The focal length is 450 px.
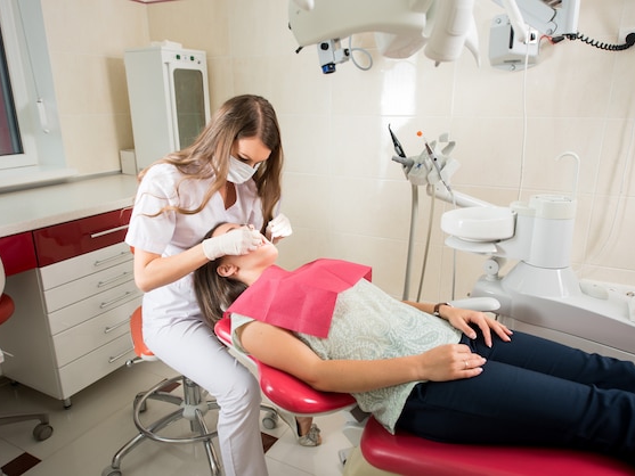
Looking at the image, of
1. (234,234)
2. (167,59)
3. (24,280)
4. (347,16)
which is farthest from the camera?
(167,59)

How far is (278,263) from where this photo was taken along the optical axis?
8.73 feet

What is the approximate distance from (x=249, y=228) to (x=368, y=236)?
3.52 feet

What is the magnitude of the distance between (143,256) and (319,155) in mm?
1236

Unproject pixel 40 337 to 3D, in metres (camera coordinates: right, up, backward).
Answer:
(-1.12, -0.40, -1.86)

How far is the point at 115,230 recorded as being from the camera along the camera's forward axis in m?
2.01

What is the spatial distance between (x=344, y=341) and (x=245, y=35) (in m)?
1.84

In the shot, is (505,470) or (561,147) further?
(561,147)

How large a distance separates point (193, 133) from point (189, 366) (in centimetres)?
163

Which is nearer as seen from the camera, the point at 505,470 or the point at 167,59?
the point at 505,470

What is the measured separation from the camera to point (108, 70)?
249 centimetres

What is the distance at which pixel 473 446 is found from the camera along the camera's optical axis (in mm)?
974

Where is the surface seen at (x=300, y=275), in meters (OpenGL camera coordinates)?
(-0.05, -0.10, -1.28)

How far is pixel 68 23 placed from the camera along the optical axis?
7.48 feet

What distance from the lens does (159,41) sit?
265 centimetres

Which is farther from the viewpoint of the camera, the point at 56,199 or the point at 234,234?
the point at 56,199

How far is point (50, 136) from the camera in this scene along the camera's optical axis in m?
2.34

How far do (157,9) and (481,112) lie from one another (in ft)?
6.22

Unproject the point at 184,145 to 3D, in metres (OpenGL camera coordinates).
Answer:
(-0.75, 0.52, -2.56)

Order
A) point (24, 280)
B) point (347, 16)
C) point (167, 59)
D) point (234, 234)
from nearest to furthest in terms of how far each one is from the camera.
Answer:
1. point (347, 16)
2. point (234, 234)
3. point (24, 280)
4. point (167, 59)

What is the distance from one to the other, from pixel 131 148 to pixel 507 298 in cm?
223

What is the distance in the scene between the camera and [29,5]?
2.21 meters

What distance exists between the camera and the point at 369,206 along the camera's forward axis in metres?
2.29
